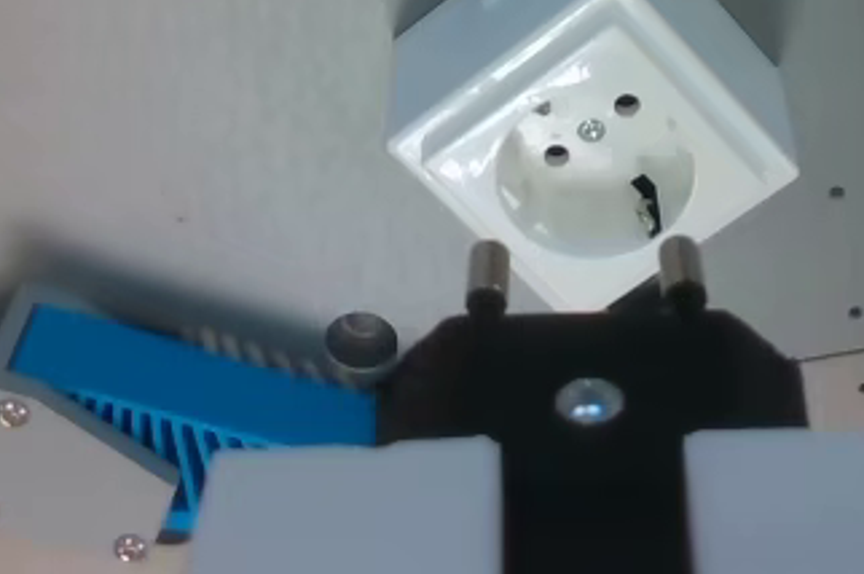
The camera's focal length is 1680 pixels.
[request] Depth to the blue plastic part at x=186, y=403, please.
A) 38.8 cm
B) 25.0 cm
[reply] A
